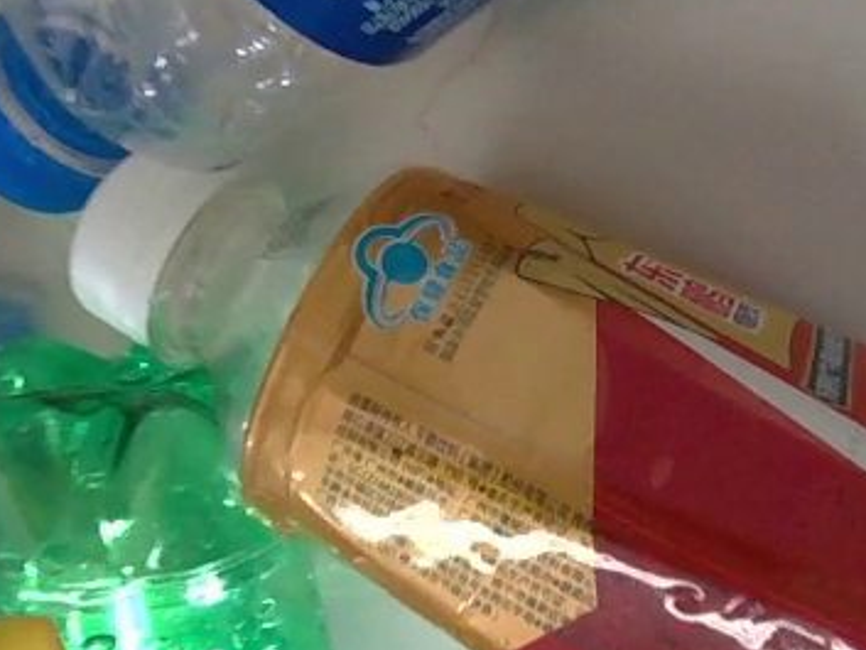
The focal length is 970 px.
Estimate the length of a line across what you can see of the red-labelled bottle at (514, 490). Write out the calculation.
Actual size ≈ 5.4 cm
Edges: (428, 616), (671, 262)
Size in the image = √((671 - 428)² + (616 - 262)²) = 429 px
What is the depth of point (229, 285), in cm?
13.2
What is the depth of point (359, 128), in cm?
16.4
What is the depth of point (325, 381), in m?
0.12
